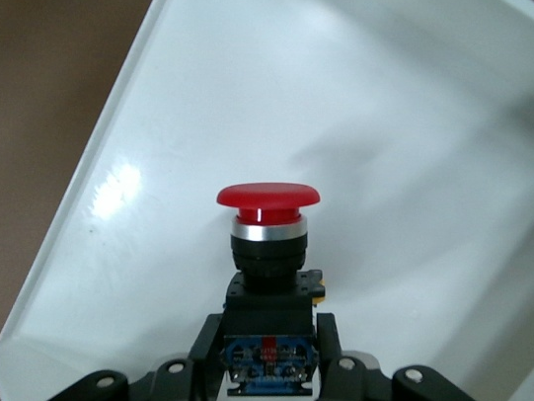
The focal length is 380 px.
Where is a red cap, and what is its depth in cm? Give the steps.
Location: (264, 202)
Opposite edges: (220, 203), (313, 203)
Size in the image = 313 - 220 = 93 px
Real size: about 3.5 cm
Depth = focal length * real size / size in the image = 380 * 3.5 / 93 = 14.3 cm
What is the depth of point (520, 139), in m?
0.189
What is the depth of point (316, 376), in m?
0.176
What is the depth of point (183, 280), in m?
0.211
